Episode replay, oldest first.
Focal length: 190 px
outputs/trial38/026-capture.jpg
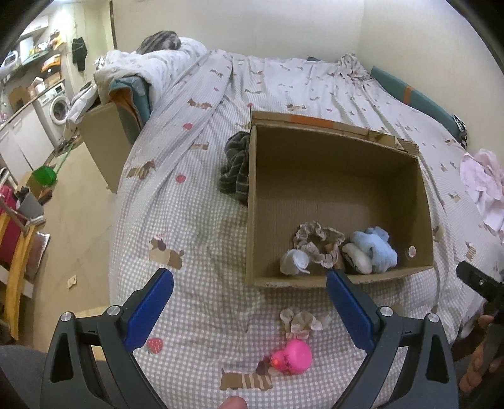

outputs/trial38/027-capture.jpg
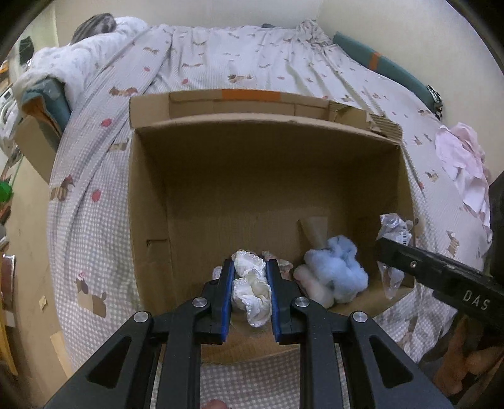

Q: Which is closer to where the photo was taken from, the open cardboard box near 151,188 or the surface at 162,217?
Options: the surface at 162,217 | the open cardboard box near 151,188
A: the open cardboard box near 151,188
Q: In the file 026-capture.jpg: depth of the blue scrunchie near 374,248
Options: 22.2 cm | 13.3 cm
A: 22.2 cm
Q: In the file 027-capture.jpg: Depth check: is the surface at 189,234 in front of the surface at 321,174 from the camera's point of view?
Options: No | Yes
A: Yes
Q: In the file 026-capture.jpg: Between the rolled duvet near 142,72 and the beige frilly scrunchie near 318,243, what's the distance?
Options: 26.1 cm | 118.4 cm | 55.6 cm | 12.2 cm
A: 55.6 cm
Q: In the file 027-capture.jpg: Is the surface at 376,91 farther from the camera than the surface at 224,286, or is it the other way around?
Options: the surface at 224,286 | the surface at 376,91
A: the surface at 376,91
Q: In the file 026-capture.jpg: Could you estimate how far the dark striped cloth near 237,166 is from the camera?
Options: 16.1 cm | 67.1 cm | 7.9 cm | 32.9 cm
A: 32.9 cm
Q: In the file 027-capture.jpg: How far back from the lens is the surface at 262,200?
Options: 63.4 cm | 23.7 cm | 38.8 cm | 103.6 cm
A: 23.7 cm
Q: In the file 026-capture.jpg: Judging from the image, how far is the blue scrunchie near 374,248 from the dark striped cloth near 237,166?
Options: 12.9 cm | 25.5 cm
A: 25.5 cm
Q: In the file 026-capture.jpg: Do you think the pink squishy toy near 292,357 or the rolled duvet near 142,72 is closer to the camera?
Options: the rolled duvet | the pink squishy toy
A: the pink squishy toy
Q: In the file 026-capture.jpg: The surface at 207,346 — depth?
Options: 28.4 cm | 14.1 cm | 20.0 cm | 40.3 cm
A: 20.0 cm
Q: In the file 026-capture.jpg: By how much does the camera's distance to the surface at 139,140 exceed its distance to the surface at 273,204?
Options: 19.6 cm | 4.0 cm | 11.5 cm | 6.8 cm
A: 11.5 cm
